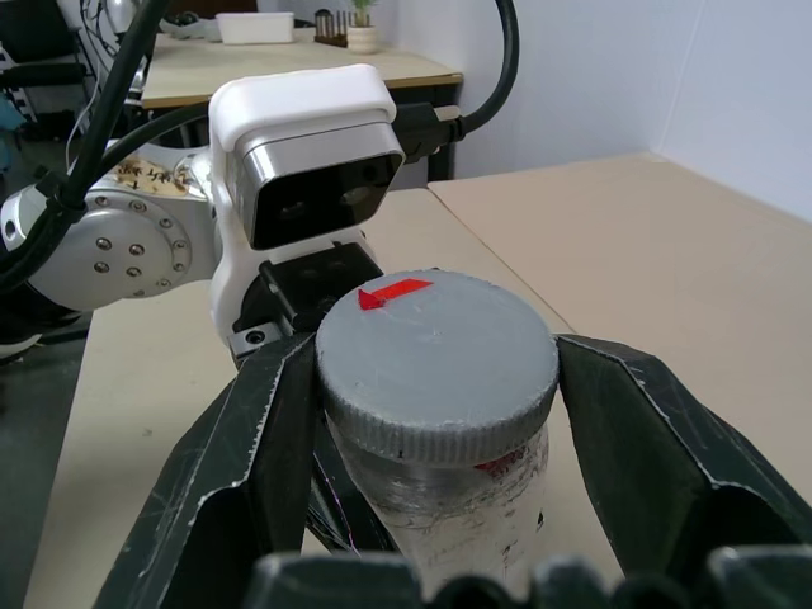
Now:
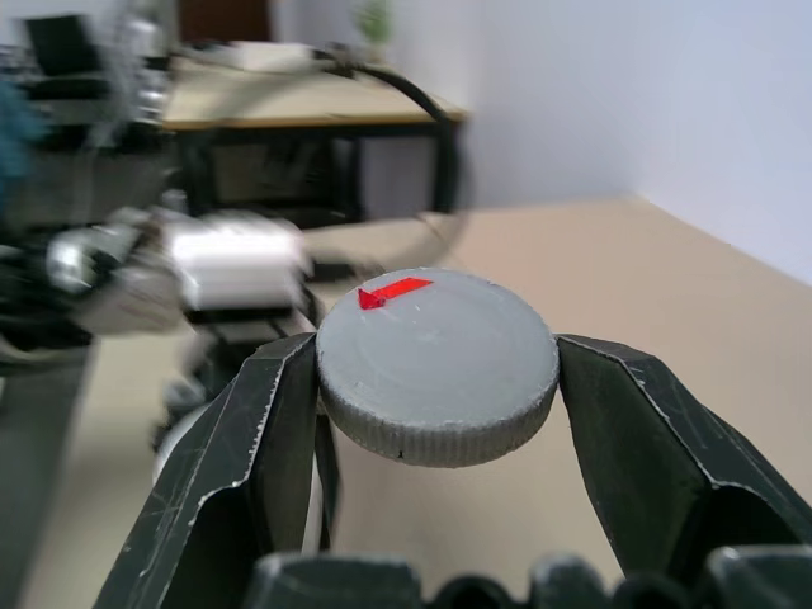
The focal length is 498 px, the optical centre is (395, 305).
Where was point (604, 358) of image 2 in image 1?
on the gripper
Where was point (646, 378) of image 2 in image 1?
on the gripper
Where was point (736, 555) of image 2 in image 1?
on the gripper
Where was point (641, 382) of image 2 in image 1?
on the gripper
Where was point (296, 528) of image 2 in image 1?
on the gripper
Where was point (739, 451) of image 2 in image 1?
on the gripper
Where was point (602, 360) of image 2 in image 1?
on the gripper
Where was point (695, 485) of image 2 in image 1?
on the gripper
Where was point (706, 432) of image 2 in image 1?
on the gripper
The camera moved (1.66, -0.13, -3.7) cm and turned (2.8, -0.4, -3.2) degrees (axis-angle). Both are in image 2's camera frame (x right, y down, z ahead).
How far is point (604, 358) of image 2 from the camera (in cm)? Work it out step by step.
Same point in image 1: it moves with the camera, so can't triangulate
Estimated depth ~ 8.2 cm
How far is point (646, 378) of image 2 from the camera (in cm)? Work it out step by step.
Same point in image 1: it moves with the camera, so can't triangulate
Estimated depth ~ 7.2 cm
